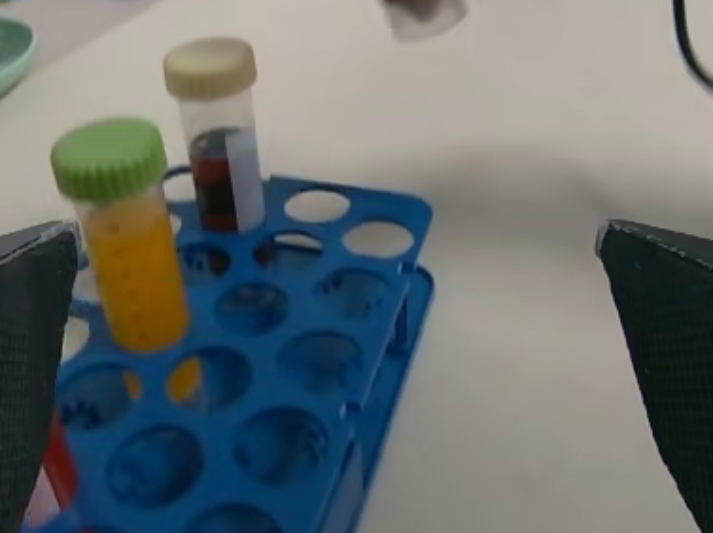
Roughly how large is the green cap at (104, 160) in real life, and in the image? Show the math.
Actual span: about 3.2 cm
Endpoints: (56, 175), (163, 144)
Span in the image = sqrt((163 - 56)^2 + (175 - 144)^2) = 111 px
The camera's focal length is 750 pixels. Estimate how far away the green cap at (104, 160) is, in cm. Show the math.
Distance = focal length * actual span / span in the image = 750 * 3.2 / 111 = 21.6 cm
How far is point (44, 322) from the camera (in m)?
0.088
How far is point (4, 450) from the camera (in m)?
0.074
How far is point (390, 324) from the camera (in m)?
0.251
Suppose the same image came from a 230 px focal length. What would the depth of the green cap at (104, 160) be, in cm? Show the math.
Distance = focal length * actual span / span in the image = 230 * 3.2 / 111 = 6.6 cm
